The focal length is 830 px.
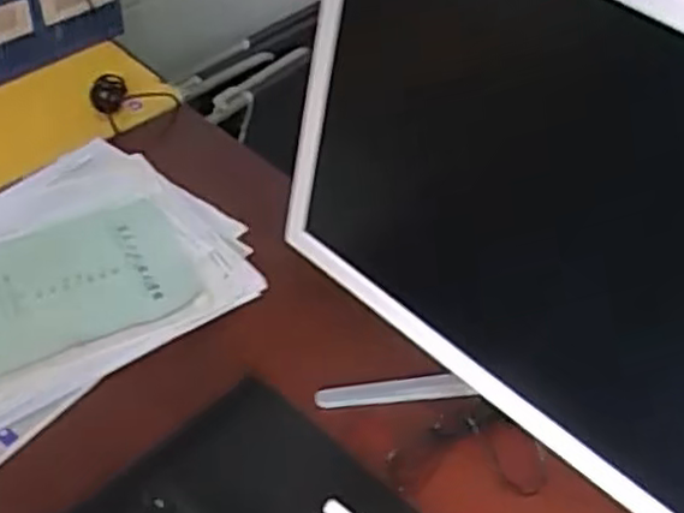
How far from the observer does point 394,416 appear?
67.4 cm

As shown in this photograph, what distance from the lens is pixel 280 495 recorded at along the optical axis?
61.8cm

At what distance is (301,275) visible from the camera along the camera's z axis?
76.6cm

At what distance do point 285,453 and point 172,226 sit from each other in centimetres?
26.0

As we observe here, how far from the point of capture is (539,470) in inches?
24.84

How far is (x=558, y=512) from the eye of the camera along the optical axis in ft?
2.041

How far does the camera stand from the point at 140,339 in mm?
693

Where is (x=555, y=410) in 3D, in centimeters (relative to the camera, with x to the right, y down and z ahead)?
(14.7, 10.5, 55.5)

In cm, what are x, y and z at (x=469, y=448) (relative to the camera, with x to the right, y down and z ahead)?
(10.2, 15.1, 64.4)

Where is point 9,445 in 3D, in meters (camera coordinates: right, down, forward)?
(-0.245, 0.141, 0.635)

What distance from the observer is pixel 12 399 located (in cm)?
63.8

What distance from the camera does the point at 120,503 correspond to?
596 millimetres

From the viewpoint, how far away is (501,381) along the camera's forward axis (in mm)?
564

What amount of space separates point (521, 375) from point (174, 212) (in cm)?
39.2
